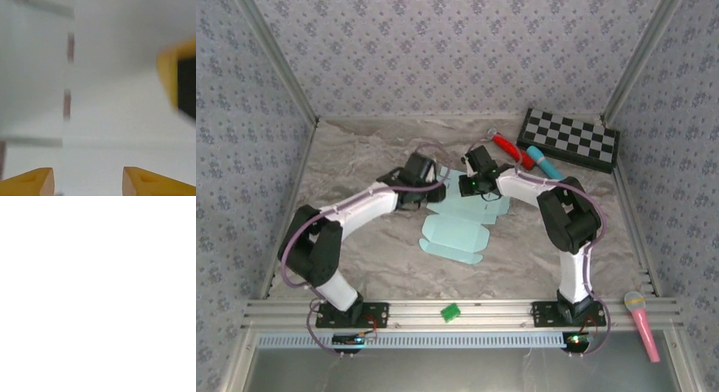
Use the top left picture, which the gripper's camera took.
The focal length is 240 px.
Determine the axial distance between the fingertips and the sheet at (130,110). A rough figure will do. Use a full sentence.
Along the gripper's pointing direction, the sheet at (130,110) lies ahead of the fingertips by 10 centimeters.
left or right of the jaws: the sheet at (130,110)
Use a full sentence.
Compared with the jaws, the sheet at (130,110) is off to the right.
